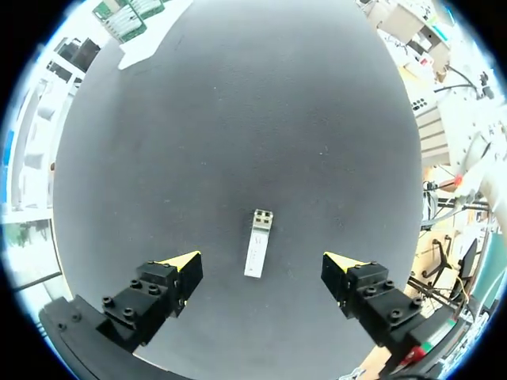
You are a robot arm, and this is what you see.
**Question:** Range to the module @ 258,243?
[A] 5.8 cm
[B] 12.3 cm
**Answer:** [B] 12.3 cm

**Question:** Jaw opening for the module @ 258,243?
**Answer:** 1.4 cm.

